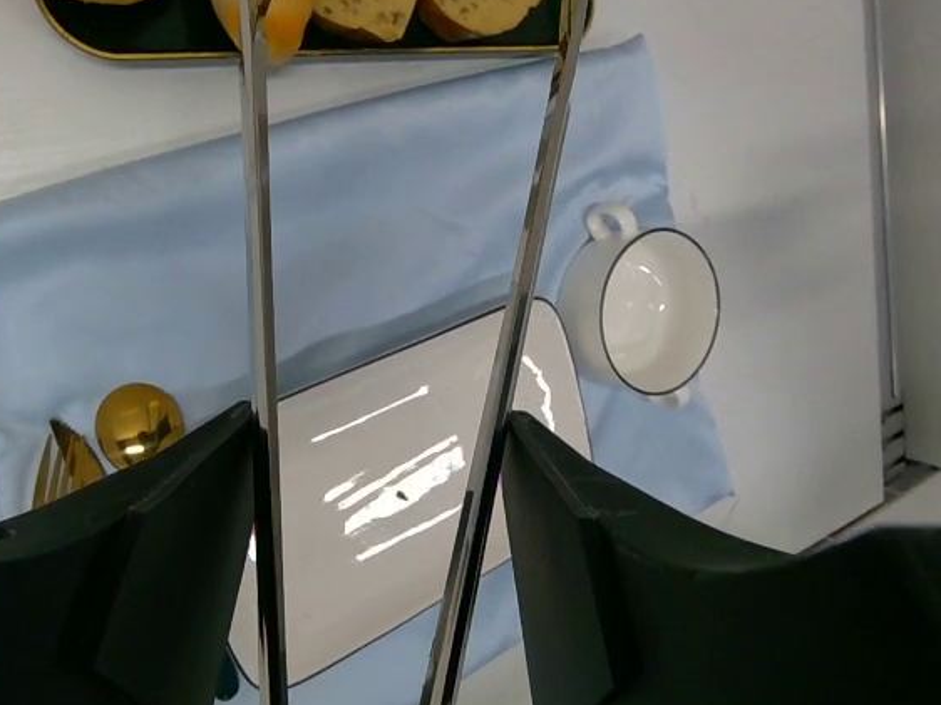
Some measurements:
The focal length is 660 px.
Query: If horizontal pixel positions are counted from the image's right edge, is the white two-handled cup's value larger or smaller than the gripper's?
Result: Smaller
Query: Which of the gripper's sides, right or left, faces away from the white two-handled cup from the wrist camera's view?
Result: Left
